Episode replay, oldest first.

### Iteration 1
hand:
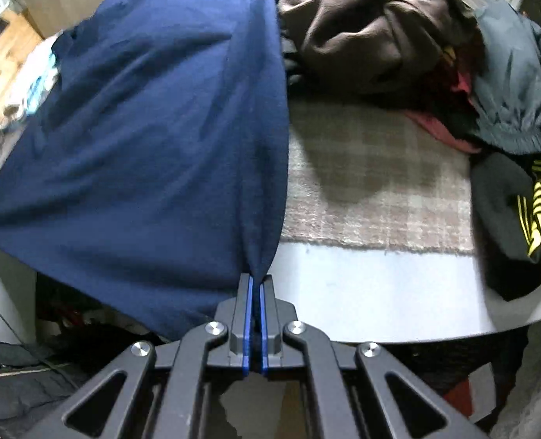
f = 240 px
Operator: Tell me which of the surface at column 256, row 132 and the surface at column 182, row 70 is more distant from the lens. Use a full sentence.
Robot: Given the surface at column 256, row 132 and the surface at column 182, row 70, the farther one from the lens is the surface at column 182, row 70.
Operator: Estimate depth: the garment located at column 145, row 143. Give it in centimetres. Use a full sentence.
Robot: The picture puts the garment located at column 145, row 143 at a depth of 15.0 centimeters.
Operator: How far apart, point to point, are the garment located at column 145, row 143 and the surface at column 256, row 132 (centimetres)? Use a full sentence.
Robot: The real-world distance between the garment located at column 145, row 143 and the surface at column 256, row 132 is approximately 8.1 centimeters.

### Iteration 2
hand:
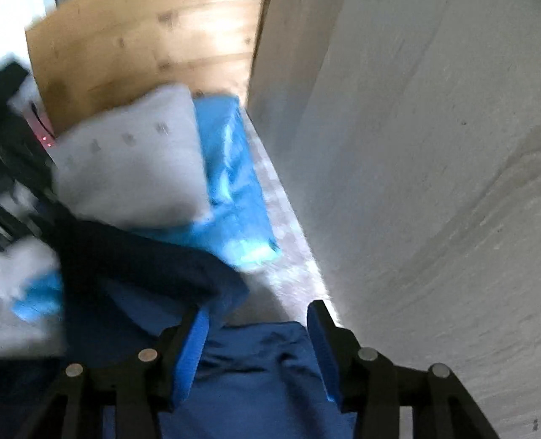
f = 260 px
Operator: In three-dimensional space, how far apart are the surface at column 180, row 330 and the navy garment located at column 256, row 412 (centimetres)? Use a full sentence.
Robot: The distance from the surface at column 180, row 330 to the navy garment located at column 256, row 412 is 13.4 centimeters.
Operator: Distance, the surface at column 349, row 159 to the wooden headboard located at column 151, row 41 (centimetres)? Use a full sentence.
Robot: The real-world distance between the surface at column 349, row 159 and the wooden headboard located at column 151, row 41 is approximately 32.5 centimeters.
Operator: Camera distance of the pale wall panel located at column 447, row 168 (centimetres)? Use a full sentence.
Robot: The pale wall panel located at column 447, row 168 is at a depth of 14.1 centimeters.

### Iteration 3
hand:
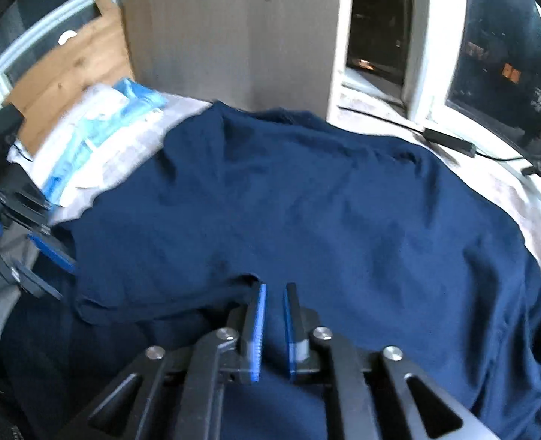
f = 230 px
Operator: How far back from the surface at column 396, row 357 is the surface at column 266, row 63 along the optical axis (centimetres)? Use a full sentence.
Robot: From the viewpoint, the surface at column 266, row 63 is farther than the surface at column 396, row 357 by approximately 19.9 centimeters.
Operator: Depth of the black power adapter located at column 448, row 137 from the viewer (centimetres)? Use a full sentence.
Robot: In this image, the depth of the black power adapter located at column 448, row 137 is roughly 22.2 centimeters.
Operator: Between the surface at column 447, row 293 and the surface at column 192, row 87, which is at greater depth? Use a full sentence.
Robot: Of the surface at column 447, row 293 and the surface at column 192, row 87, the more distant from the viewpoint is the surface at column 192, row 87.
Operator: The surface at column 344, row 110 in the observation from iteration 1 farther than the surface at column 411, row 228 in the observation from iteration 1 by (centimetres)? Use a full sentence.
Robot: Taking the surface at column 411, row 228 in the observation from iteration 1 as the reference, the surface at column 344, row 110 in the observation from iteration 1 is farther away by 3.3 centimeters.

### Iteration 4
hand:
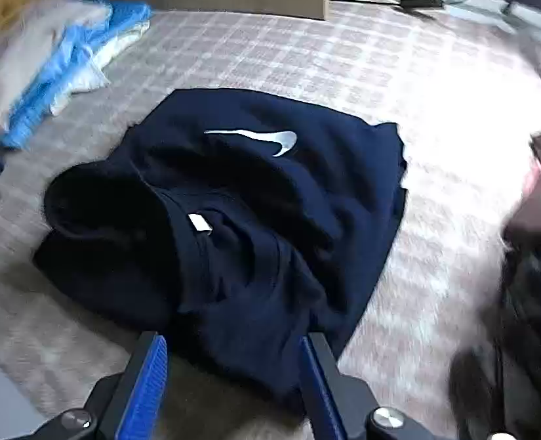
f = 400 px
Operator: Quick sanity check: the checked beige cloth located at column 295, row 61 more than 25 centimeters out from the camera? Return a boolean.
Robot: true

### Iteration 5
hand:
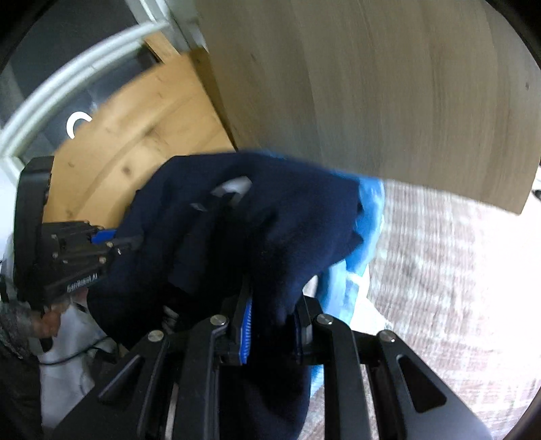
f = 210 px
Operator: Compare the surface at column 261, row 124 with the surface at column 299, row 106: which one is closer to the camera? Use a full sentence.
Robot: In the comparison between the surface at column 261, row 124 and the surface at column 299, row 106, the closer to the camera is the surface at column 299, row 106.
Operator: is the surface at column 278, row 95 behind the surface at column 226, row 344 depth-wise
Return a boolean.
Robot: true
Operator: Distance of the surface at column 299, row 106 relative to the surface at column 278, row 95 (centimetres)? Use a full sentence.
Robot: Measured point to point, the surface at column 278, row 95 and the surface at column 299, row 106 are 3.8 centimeters apart.
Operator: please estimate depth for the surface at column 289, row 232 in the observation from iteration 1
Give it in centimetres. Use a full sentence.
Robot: The surface at column 289, row 232 in the observation from iteration 1 sits 19.6 centimeters from the camera.
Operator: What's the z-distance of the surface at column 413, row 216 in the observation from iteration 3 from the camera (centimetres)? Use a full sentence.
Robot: The surface at column 413, row 216 in the observation from iteration 3 sits 18.1 centimeters from the camera.
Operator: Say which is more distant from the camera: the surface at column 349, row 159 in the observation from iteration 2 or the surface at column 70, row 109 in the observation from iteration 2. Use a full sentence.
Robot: Ranking the surface at column 349, row 159 in the observation from iteration 2 and the surface at column 70, row 109 in the observation from iteration 2 by depth, the farther comes out as the surface at column 70, row 109 in the observation from iteration 2.
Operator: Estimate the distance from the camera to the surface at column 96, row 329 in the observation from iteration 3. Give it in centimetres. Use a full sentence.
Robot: The surface at column 96, row 329 in the observation from iteration 3 sits 13.6 centimeters from the camera.
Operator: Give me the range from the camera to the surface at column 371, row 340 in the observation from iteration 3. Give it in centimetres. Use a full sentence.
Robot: Seen from the camera, the surface at column 371, row 340 in the observation from iteration 3 lies at a depth of 13.3 centimeters.
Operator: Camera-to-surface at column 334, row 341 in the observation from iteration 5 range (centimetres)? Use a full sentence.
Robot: The camera is separated from the surface at column 334, row 341 in the observation from iteration 5 by 6.2 centimeters.
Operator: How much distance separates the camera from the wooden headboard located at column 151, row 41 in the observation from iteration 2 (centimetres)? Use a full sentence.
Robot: The estimated depth of the wooden headboard located at column 151, row 41 in the observation from iteration 2 from the camera is 28.7 centimeters.
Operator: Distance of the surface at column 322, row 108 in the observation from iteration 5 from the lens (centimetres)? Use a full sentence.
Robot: The camera is separated from the surface at column 322, row 108 in the observation from iteration 5 by 25.6 centimeters.
